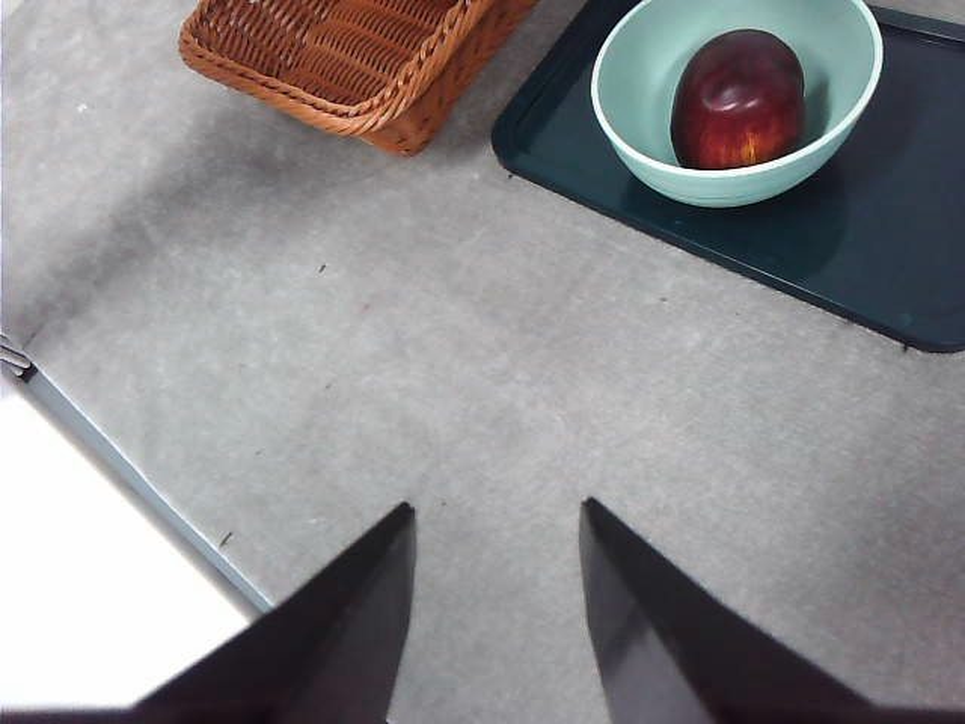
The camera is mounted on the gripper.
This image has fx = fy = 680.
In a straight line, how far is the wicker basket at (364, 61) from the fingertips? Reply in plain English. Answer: The wicker basket is located 404 millimetres from the end effector's fingertips.
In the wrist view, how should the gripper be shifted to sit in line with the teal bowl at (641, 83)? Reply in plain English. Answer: To point right at the teal bowl, I need to shift 74 millimetres to the right and 78 millimetres up.
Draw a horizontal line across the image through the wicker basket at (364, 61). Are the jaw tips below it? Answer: Yes.
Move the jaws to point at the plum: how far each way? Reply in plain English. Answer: The horizontal and vertical correction to target the plum is 104 millimetres to the right and 69 millimetres up.
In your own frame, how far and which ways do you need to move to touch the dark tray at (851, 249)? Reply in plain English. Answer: Reaching the dark tray means the fingers travel 159 millimetres to the right, 7 millimetres up and 199 millimetres forward.
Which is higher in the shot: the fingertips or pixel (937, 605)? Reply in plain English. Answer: The fingertips are higher in the shot.
